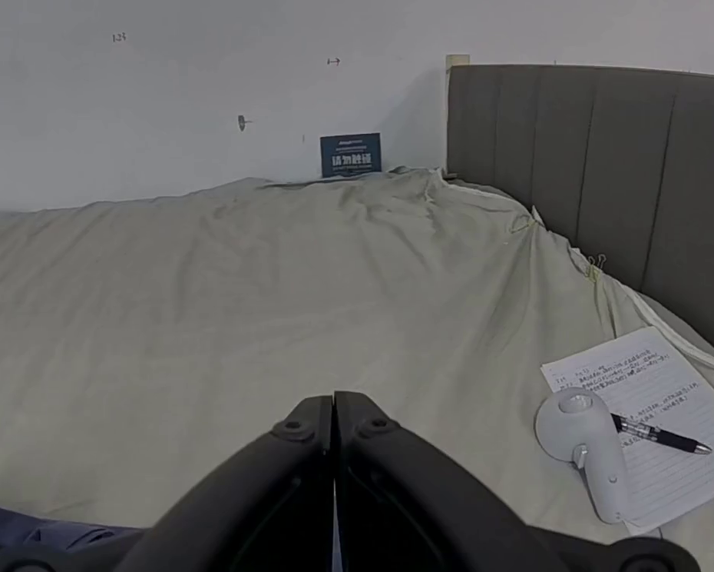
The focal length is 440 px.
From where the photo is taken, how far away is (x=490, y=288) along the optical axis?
0.57 meters

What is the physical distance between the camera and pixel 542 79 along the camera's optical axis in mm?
653

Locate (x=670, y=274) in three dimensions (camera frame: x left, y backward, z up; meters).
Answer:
(-0.376, -0.440, -0.002)

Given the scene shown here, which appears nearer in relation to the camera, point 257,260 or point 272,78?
point 257,260

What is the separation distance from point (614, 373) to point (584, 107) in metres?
0.39

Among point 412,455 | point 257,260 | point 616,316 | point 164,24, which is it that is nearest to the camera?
point 412,455

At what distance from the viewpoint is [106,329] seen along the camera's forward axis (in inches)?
20.43

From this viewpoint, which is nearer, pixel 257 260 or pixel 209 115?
pixel 257 260

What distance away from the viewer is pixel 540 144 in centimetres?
68.8

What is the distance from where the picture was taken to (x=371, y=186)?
1059mm

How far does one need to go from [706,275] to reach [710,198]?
0.08 m

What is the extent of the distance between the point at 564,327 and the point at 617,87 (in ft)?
1.07

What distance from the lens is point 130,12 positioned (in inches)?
36.44

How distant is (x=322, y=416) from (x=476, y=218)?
0.74m

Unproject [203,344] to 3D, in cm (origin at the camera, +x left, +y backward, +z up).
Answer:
(18.2, -50.1, -7.3)

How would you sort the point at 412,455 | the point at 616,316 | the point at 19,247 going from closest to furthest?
1. the point at 412,455
2. the point at 616,316
3. the point at 19,247

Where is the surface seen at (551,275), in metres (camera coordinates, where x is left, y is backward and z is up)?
(-0.268, -0.566, 0.007)

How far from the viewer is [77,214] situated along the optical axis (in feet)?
3.21

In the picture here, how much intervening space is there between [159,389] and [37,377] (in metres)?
0.17

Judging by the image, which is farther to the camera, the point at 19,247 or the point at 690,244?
the point at 19,247

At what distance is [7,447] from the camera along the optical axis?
1.089 feet

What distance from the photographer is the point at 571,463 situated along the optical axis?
33.5cm

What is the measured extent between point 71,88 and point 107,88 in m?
0.12
